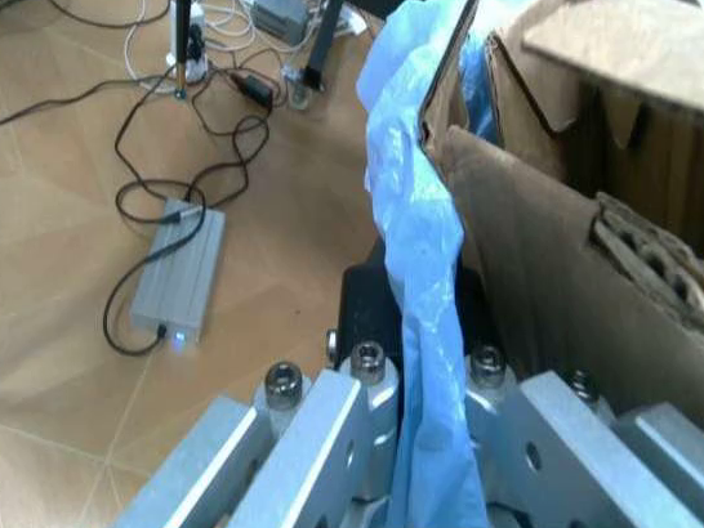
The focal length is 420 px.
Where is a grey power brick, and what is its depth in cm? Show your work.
Position in the image: (279, 14)
Endpoints: (254, 1), (306, 27)
Span in the image = √((306 − 254)² + (27 − 1)²) = 58 px
Physical span ≈ 19.0 cm
Distance = focal length × physical span ÷ span in the image = 420 × 19.0 ÷ 58 = 137.6 cm
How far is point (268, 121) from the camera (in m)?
1.266
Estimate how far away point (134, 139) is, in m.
1.058
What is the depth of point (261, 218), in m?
1.078
